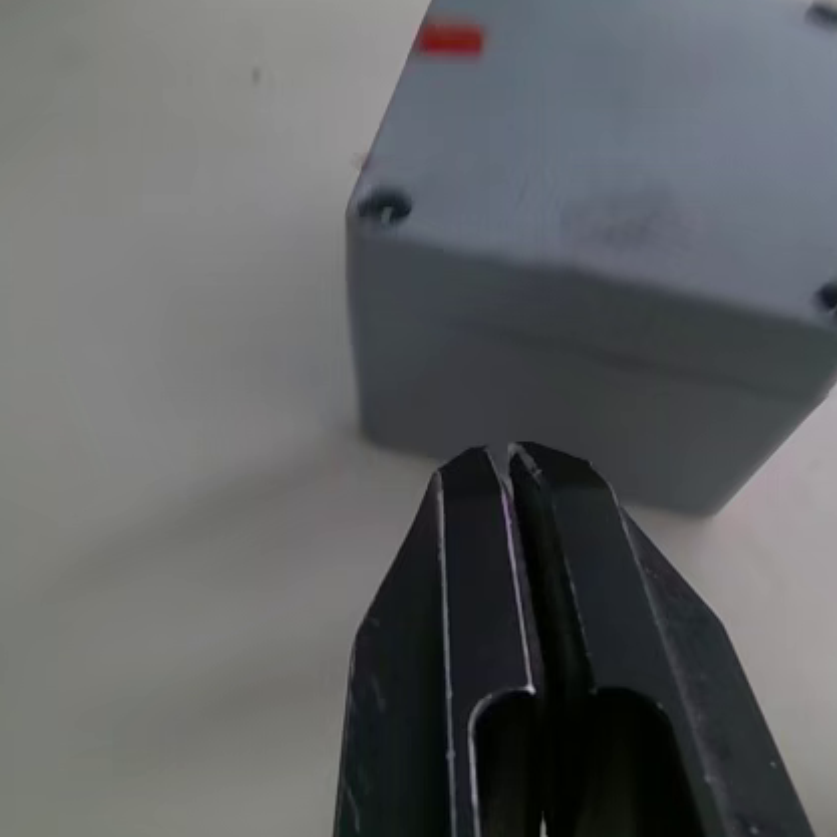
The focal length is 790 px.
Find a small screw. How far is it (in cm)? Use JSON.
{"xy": [388, 205], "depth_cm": 10.7}
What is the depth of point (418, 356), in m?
0.12
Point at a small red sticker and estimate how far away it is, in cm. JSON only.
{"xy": [446, 39], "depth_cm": 12.4}
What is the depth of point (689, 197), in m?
0.11
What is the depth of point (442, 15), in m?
0.13
